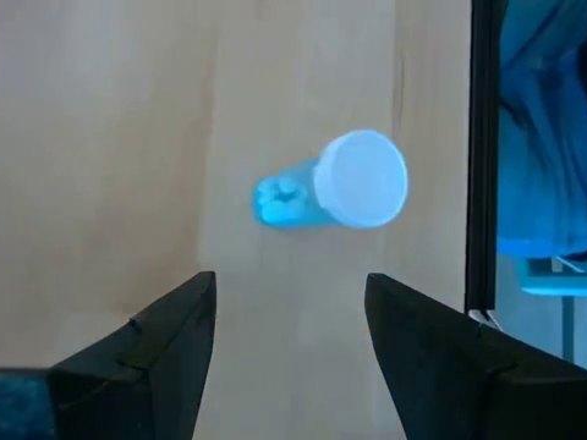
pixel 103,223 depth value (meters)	0.136
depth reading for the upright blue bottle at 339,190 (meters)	0.110
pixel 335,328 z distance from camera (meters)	0.179
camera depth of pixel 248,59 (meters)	0.167
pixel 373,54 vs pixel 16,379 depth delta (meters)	0.166
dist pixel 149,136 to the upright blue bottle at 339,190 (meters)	0.079
